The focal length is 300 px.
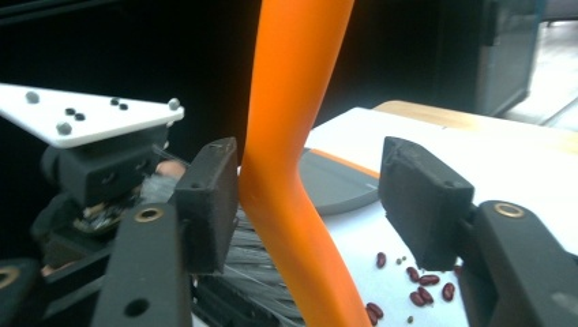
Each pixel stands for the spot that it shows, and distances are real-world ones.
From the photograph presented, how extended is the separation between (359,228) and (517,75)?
1841 mm

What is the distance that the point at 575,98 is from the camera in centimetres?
171.0

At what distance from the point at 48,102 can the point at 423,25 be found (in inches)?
55.57

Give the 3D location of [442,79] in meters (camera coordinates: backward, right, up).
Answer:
(-1.343, 0.701, 0.381)

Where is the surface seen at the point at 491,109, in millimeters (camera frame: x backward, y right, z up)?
(-1541, 1063, 281)

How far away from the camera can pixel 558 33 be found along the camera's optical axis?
2776 mm

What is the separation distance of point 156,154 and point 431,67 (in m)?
1.426

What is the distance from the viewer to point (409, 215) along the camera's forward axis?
0.085m

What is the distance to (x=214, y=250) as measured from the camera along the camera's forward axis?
0.076 m

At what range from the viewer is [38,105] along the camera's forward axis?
0.471ft

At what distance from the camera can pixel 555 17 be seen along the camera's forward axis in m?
2.519

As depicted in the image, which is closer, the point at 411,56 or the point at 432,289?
the point at 432,289

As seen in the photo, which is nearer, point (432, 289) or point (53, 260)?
point (53, 260)

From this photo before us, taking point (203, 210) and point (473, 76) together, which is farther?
point (473, 76)

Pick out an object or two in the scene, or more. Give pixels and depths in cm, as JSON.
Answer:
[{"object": "orange brush handle", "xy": [286, 136], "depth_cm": 8.4}]

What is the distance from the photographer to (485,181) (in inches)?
14.03

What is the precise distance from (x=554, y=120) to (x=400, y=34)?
1052 millimetres

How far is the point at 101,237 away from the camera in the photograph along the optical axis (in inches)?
5.85
